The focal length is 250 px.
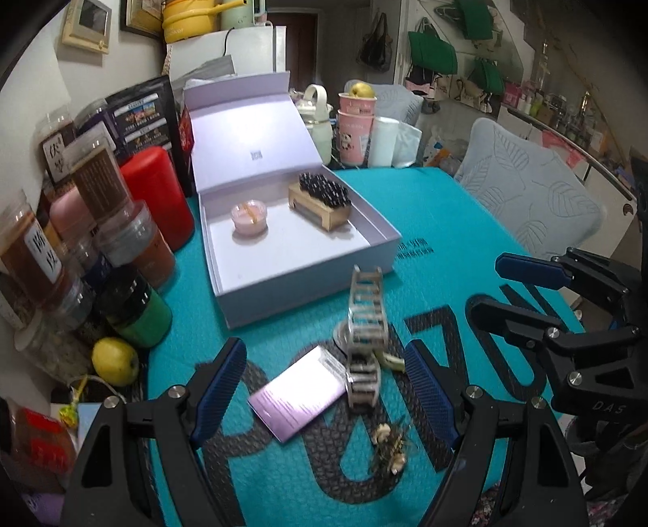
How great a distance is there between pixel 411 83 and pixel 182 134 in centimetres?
191.4

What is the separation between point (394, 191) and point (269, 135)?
265mm

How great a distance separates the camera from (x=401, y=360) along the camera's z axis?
0.221 meters

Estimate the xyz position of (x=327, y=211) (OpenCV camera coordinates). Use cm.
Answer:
(0.6, -9.0, 34.5)

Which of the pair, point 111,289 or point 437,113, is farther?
point 437,113

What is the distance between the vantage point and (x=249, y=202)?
1.177ft

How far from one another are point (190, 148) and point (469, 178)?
2.199 ft

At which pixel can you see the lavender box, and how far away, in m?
[251,133], 0.390 m

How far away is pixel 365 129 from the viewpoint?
1.604ft

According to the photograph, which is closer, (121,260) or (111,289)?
(111,289)

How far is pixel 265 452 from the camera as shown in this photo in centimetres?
17.3

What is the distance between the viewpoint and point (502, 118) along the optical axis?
3.710 feet

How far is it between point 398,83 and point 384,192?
180.1cm

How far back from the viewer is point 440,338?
25.8cm

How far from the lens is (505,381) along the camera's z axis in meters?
0.214

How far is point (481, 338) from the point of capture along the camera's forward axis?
0.256 metres

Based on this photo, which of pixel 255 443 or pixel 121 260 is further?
pixel 121 260

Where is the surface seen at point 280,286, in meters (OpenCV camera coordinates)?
(-0.043, 0.012, 0.249)
